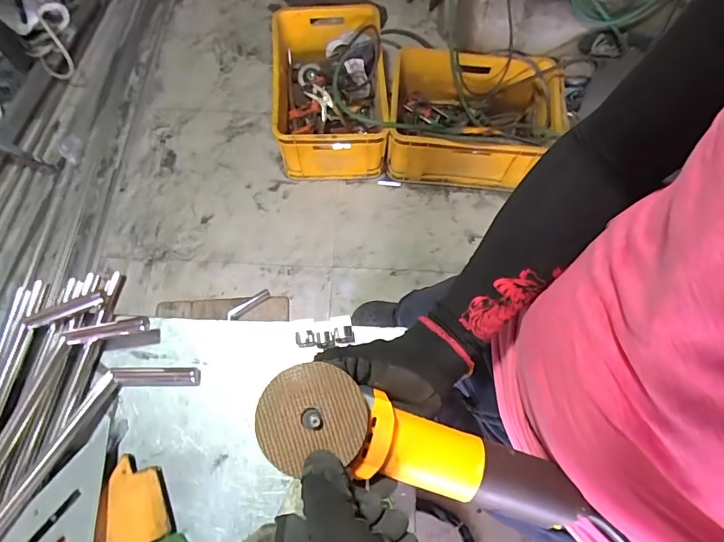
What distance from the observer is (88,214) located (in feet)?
5.338

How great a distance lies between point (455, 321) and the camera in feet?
1.356

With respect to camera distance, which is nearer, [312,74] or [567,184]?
[567,184]

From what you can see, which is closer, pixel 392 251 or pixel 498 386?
pixel 498 386

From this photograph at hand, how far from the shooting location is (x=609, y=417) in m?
0.305

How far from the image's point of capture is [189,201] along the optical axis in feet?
5.360

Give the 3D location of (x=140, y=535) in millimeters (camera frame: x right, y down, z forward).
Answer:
(-234, 280, 473)

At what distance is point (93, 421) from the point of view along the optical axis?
51.8 centimetres

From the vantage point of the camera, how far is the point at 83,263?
155.1 cm

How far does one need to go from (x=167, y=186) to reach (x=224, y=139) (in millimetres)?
272

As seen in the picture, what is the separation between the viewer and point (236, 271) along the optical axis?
1.494 m

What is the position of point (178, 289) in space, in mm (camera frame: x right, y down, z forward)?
(-632, 65, 1546)

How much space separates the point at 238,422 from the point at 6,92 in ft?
6.367

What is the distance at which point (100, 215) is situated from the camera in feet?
5.235

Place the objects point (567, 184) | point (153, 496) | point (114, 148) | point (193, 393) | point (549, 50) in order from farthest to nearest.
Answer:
point (114, 148) → point (549, 50) → point (193, 393) → point (153, 496) → point (567, 184)

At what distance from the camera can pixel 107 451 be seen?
49.5cm

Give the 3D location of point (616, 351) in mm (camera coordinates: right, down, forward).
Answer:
(168, 53, 295)

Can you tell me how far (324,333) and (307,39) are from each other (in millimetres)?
1486

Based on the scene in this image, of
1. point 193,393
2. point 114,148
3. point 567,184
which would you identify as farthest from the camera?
point 114,148

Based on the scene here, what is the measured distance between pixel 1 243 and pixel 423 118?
1.595 metres

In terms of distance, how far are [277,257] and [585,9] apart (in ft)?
4.082

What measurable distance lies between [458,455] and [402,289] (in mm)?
1154

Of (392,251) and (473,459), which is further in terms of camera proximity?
(392,251)
